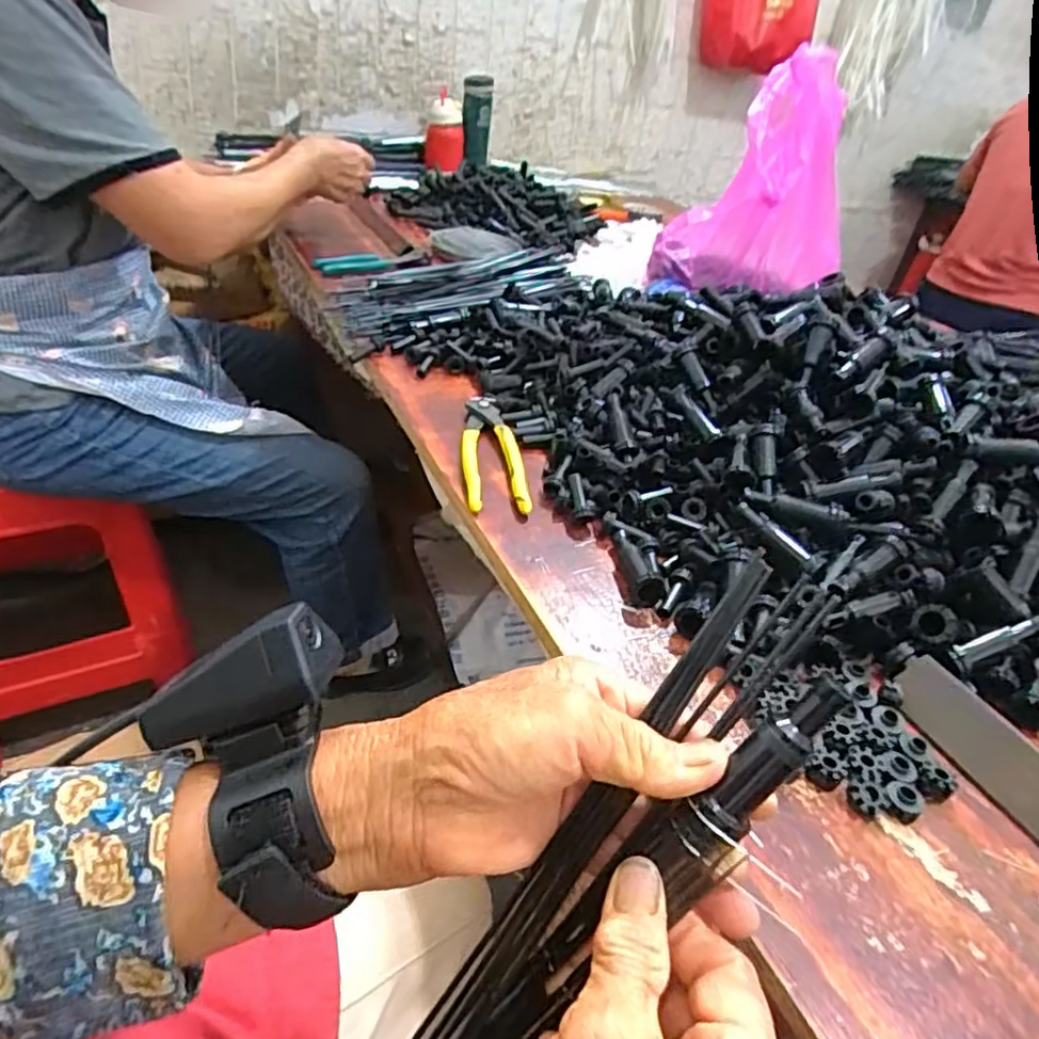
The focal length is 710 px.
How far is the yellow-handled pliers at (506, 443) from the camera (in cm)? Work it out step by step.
Edges: (491, 402), (518, 514)
Physical span across the view ≈ 9.9 cm
Span in pixels = √((518 - 491)² + (514 - 402)²) = 115 px
Depth = focal length × physical span / span in pixels = 710 × 9.9 / 115 = 61.1 cm
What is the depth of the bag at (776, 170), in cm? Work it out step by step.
Edges: (802, 46), (800, 290)
Physical span across the view ≈ 29.1 cm
Span in pixels = √((802 - 800)² + (290 - 46)²) = 244 px
Depth = focal length × physical span / span in pixels = 710 × 29.1 / 244 = 84.7 cm
